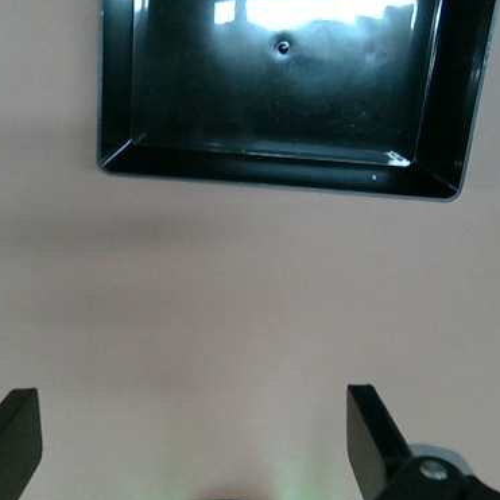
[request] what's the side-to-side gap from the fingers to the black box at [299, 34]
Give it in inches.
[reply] right by 3.4 inches
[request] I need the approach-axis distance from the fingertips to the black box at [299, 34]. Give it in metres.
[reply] around 0.376 metres
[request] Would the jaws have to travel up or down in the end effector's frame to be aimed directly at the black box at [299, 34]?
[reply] up
